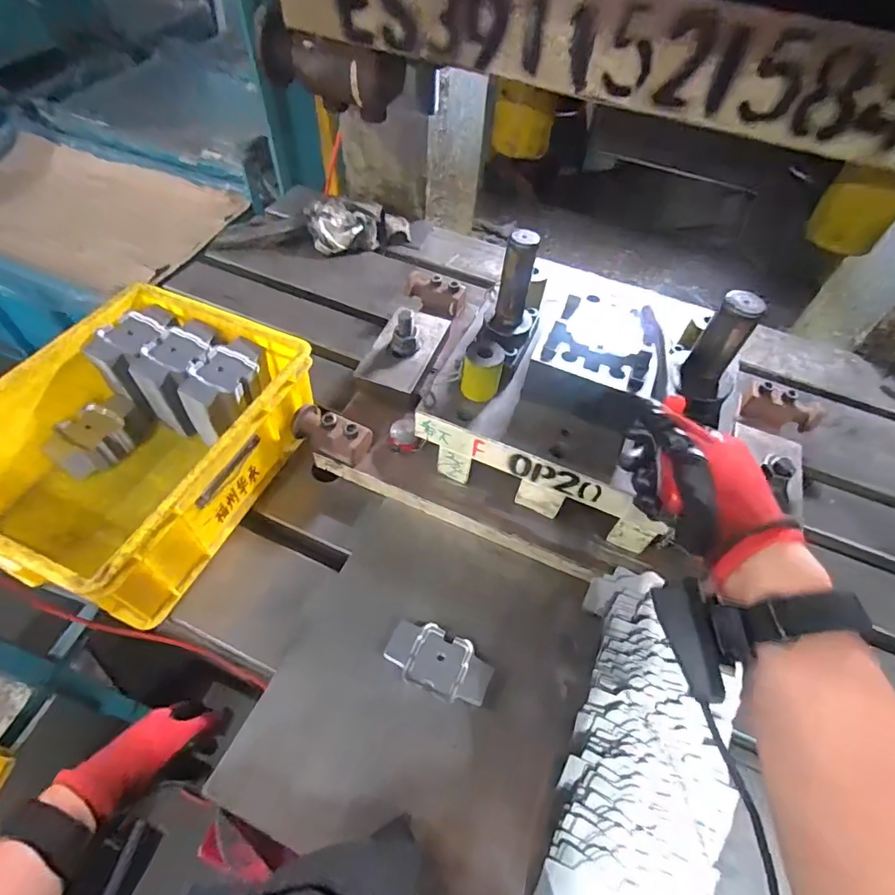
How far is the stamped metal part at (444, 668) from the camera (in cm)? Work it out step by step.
Endpoints: (389, 638), (488, 686)
True size: about 10.9 cm
Apparent size = sqrt((488 - 389)^2 + (686 - 638)^2) = 110 px
Focal length: about 490 px
Distance from the camera = focal length * true size / apparent size = 490 * 10.9 / 110 = 48.6 cm
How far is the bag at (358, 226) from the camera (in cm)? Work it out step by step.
Endpoints: (308, 233), (407, 220)
True size: about 19.3 cm
Apparent size = sqrt((407 - 308)^2 + (233 - 220)^2) = 100 px
Distance from the camera = focal length * true size / apparent size = 490 * 19.3 / 100 = 94.6 cm
